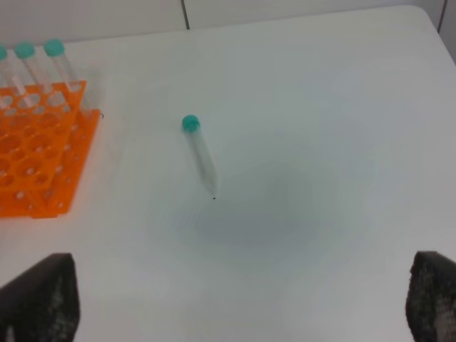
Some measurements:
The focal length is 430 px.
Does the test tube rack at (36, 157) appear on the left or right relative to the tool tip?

Left!

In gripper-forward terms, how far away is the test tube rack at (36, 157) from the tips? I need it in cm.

34.0 centimetres from the fingertips.

